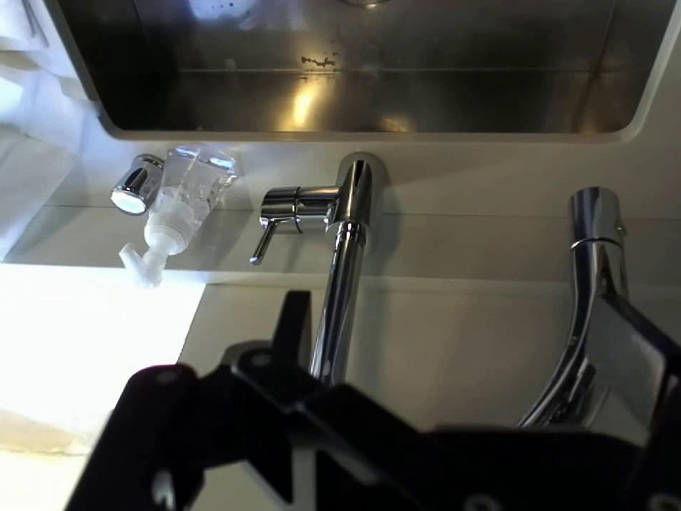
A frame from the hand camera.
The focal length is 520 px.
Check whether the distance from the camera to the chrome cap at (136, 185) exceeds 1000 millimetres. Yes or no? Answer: No
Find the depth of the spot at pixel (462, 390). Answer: Roughly 48.3 centimetres
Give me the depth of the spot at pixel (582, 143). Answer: Roughly 52.5 centimetres
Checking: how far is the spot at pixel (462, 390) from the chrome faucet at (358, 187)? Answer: Roughly 22.1 centimetres
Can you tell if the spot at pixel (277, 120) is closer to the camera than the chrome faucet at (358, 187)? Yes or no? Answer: No
